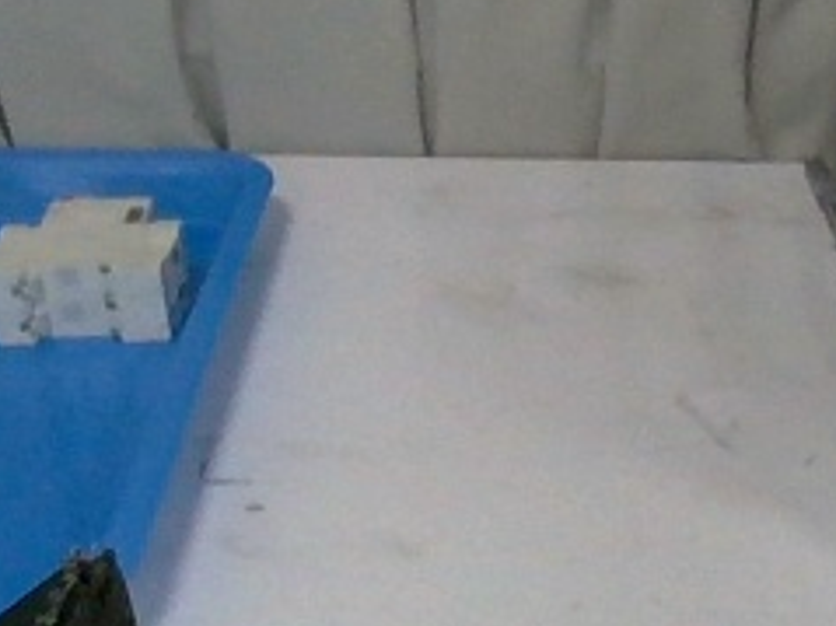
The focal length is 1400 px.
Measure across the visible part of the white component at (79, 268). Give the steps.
Real span ≈ 6.1 cm
Edges: (78, 202), (82, 338)
Apparent span = √((82 - 78)² + (338 - 202)²) = 136 px
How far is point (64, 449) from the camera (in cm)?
53.3
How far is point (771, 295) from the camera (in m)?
0.632
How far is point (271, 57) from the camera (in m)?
0.699
